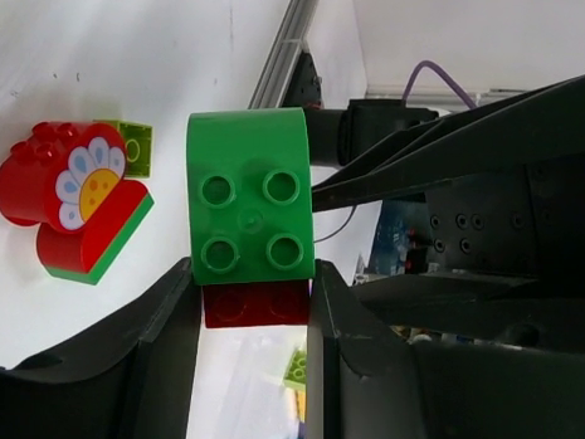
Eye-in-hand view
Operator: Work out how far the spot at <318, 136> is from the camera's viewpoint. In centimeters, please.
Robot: ~51.7 centimeters.
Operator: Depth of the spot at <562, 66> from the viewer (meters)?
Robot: ~0.737 meters.
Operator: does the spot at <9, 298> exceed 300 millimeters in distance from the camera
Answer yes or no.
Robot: No.
